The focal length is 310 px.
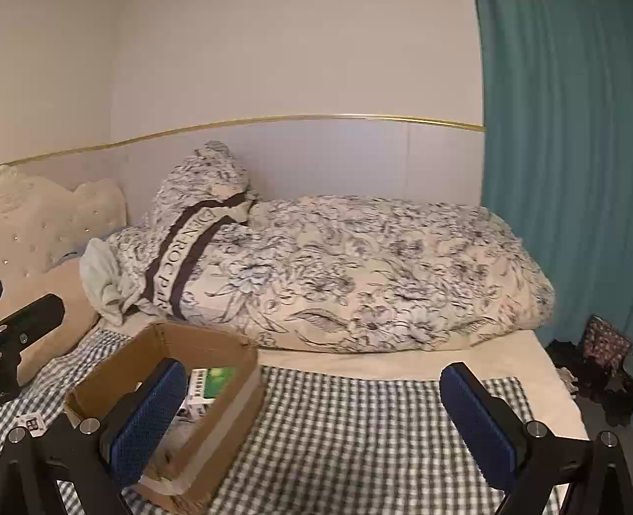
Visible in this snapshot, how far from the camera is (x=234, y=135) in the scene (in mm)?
1352

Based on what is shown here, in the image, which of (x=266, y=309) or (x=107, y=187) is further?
(x=107, y=187)

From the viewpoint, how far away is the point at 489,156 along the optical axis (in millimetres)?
1125

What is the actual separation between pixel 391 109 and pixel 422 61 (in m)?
0.271

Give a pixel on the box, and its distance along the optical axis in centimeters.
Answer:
(211, 351), 50.8 centimeters

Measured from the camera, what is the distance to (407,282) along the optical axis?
27.67 inches

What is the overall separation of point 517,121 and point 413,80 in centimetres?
49.9

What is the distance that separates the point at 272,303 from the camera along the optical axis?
26.22 inches

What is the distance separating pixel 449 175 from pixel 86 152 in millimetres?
1953

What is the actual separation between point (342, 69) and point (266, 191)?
2.190 feet

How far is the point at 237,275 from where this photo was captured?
689mm

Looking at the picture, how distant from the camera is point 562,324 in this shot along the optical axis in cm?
129.7

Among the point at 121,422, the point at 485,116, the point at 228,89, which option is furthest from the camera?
the point at 228,89

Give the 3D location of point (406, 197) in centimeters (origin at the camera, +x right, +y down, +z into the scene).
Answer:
(38.4, -26.1, 126.3)

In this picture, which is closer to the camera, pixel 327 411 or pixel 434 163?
pixel 327 411

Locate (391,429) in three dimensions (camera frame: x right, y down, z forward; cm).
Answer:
(12.9, 29.1, 45.1)

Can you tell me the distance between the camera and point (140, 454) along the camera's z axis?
6.7 centimetres

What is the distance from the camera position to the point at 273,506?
31.8 centimetres
